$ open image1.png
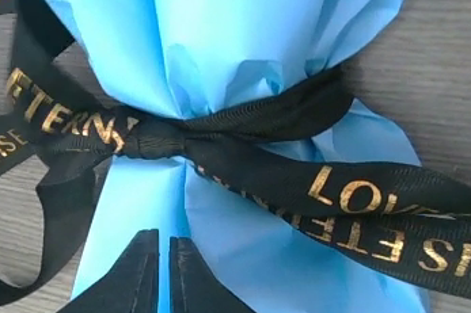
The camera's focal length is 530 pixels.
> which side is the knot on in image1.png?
left
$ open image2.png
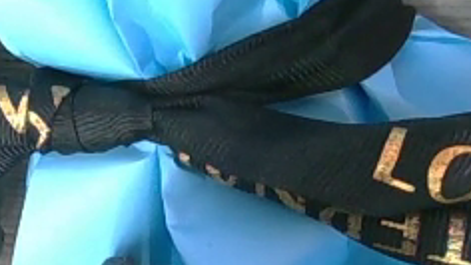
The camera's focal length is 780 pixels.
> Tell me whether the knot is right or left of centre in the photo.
left
